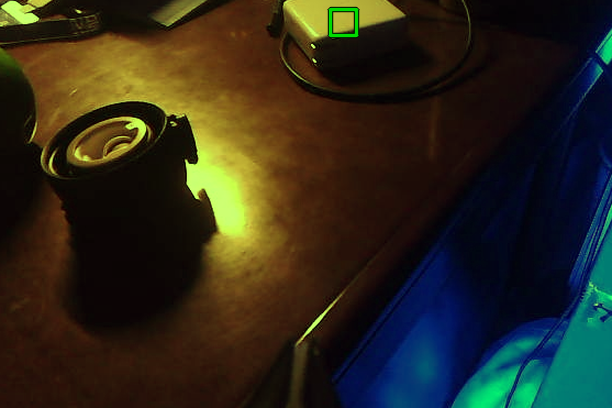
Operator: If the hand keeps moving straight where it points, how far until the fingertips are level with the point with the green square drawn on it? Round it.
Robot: 0.31 m along the approach axis.
